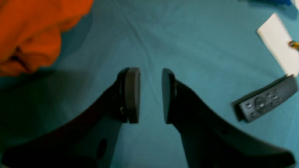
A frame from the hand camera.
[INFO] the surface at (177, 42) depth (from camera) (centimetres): 22.3
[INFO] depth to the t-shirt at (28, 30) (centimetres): 12.5
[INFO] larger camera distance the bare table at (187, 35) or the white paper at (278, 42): white paper
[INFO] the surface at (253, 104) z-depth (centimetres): 22.9
